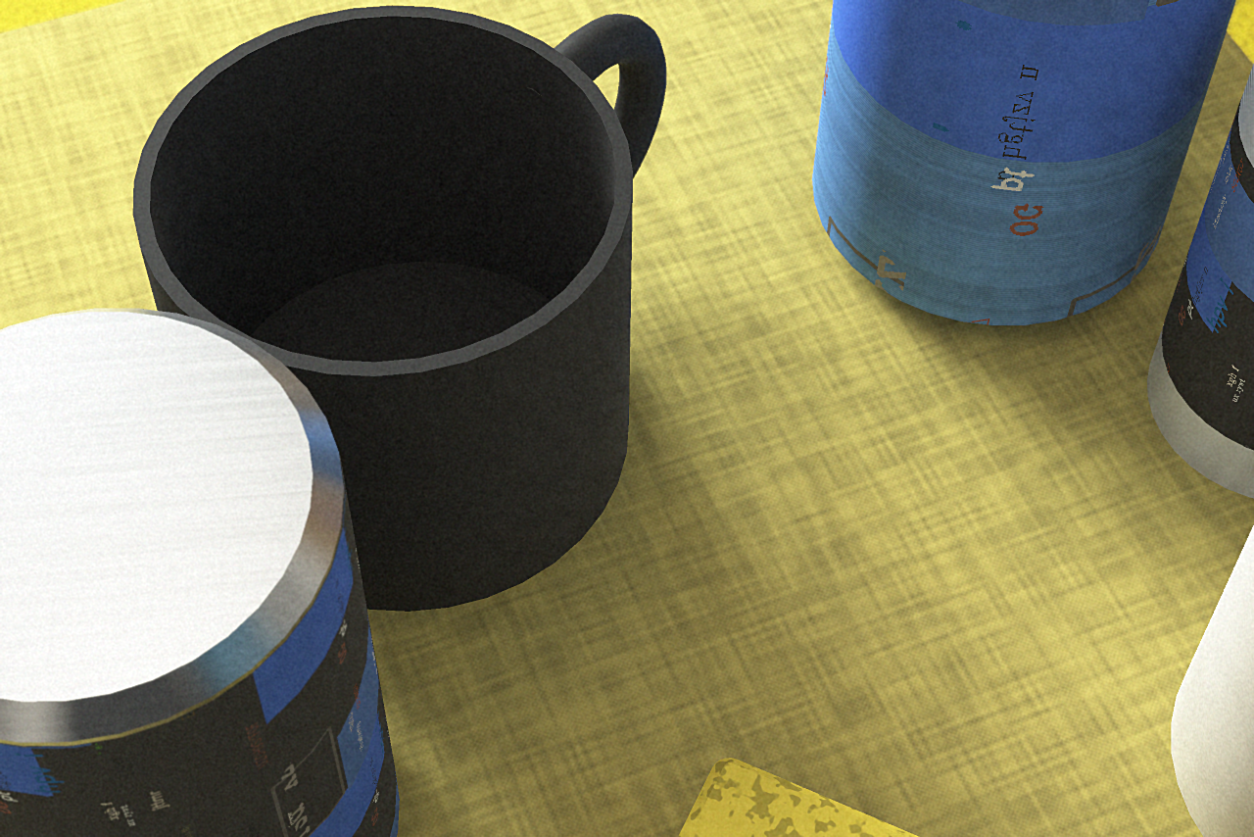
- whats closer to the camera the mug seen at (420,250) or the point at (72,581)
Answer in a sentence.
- The closer one is the point at (72,581).
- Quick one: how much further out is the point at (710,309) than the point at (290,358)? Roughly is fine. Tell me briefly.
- Roughly 0.11 m farther from the camera.
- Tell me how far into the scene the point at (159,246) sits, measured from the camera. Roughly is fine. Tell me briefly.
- 0.38 m or so.
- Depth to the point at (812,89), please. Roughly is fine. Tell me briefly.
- Estimated at 0.50 m.
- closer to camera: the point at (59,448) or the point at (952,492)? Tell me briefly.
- the point at (59,448)
